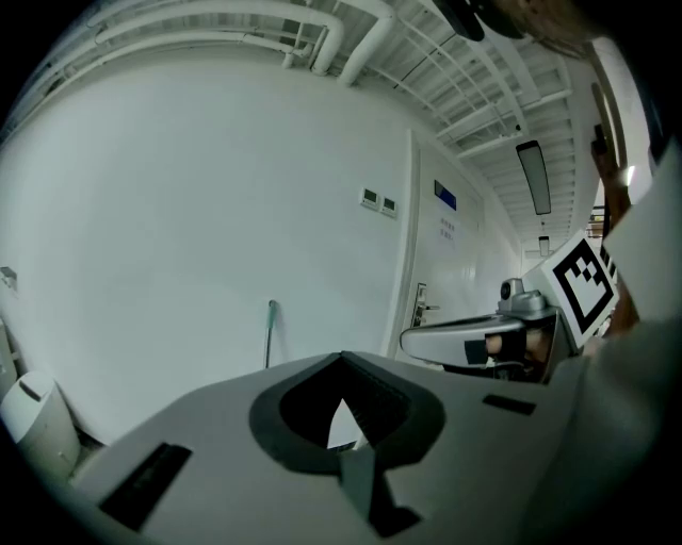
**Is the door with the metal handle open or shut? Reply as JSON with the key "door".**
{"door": "shut"}

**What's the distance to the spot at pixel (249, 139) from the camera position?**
48.8 cm.

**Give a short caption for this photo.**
Fisheye gripper view of a room with a door

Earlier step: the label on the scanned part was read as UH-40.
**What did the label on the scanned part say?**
The label on the scanned part said UH-40.

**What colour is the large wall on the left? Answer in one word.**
White

